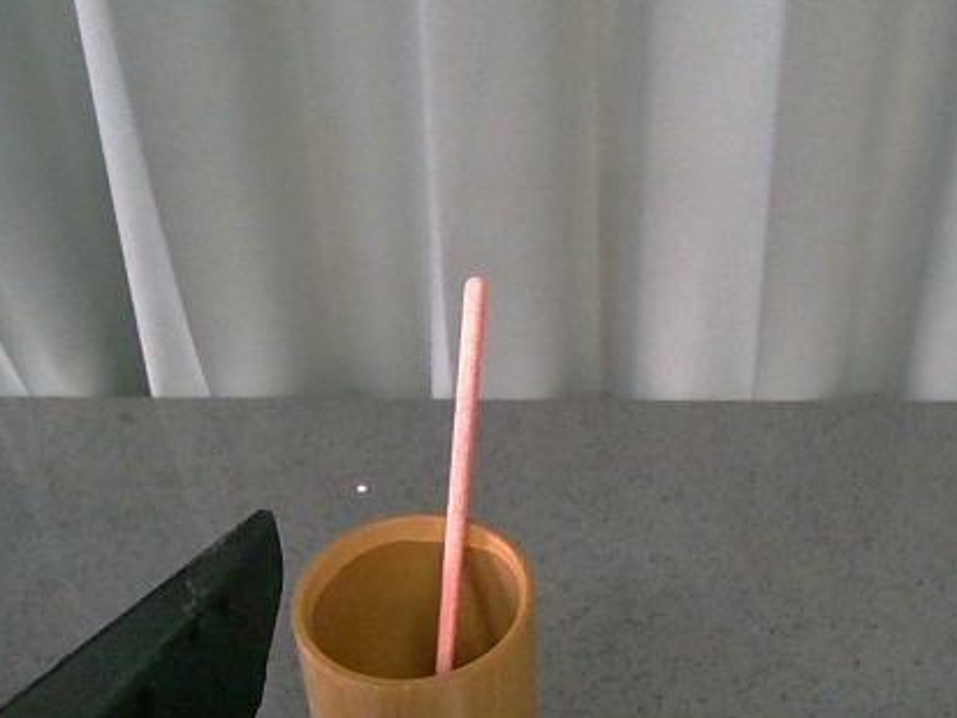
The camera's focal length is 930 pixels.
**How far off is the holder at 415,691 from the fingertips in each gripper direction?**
53 millimetres left / 162 millimetres down / 109 millimetres forward

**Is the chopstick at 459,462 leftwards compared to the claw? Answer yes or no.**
yes

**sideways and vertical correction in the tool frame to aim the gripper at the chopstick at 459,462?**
45 millimetres left / 131 millimetres down

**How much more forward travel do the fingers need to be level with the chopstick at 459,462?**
180 millimetres

